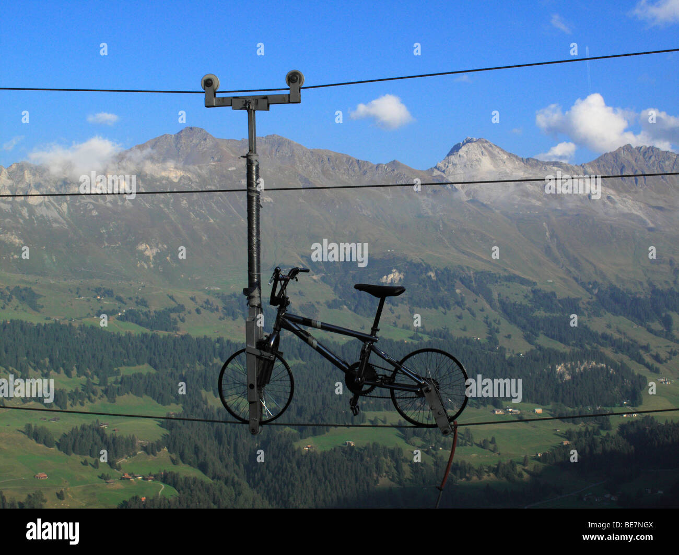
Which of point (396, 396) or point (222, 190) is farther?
point (222, 190)

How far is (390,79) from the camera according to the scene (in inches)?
500

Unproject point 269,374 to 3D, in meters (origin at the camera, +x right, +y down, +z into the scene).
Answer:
(-1.24, 1.72, 10.94)

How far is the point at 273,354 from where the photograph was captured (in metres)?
10.9

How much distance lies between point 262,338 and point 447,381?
332 cm

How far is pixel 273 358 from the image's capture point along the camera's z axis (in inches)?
428

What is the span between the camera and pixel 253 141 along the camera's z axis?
11.1 meters

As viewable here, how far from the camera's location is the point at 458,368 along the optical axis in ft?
34.1

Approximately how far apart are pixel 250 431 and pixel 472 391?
151 inches

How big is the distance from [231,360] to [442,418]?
3854 millimetres

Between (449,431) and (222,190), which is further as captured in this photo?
(222,190)

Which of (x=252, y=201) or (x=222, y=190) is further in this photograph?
(x=222, y=190)

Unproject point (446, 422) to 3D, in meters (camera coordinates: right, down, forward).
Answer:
(1.79, 2.43, 10.32)

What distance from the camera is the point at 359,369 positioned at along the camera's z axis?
10.4m

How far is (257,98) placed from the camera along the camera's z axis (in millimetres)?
11008

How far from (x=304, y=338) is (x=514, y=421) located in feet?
13.4

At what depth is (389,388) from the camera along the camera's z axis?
10.4 metres

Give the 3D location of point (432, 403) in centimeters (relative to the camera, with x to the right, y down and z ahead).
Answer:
(156, 211, 1030)

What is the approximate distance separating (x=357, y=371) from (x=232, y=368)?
97.7 inches

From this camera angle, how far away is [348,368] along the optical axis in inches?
416
